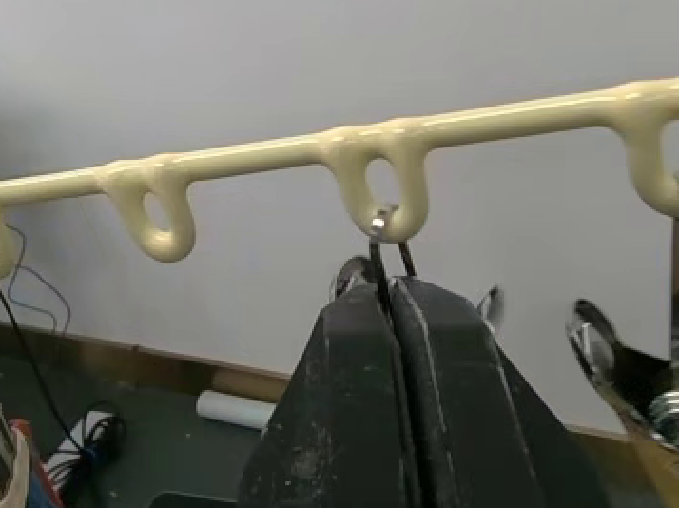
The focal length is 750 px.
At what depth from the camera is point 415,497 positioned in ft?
0.212

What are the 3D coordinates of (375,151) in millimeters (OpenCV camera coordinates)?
(5, -13, 96)

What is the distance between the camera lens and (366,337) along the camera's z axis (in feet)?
0.266

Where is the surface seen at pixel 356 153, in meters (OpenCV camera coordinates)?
(0.002, -0.013, 0.096)

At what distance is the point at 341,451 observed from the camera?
0.215ft

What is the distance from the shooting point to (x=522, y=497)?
0.063 metres

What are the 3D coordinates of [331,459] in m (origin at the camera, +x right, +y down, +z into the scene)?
(-0.001, 0.018, 0.065)

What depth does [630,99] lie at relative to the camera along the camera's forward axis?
9.5 cm

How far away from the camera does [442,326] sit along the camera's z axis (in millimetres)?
83

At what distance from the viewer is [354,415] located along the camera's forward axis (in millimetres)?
69

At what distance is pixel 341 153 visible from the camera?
96 mm

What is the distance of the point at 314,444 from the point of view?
2.66 inches
